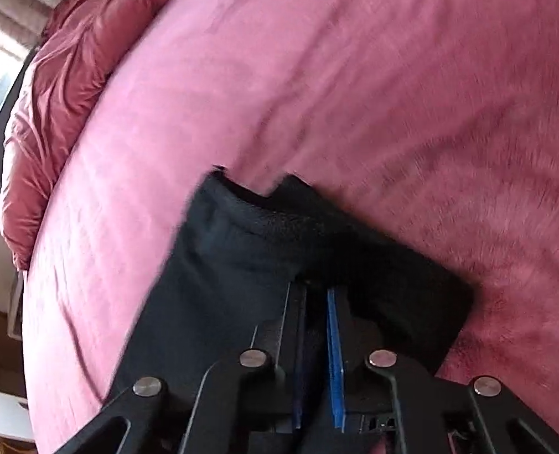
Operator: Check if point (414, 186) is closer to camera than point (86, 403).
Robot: yes
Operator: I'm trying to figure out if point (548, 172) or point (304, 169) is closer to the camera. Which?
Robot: point (548, 172)
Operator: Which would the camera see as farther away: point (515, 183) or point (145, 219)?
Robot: point (145, 219)
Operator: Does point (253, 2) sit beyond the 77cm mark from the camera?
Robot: no
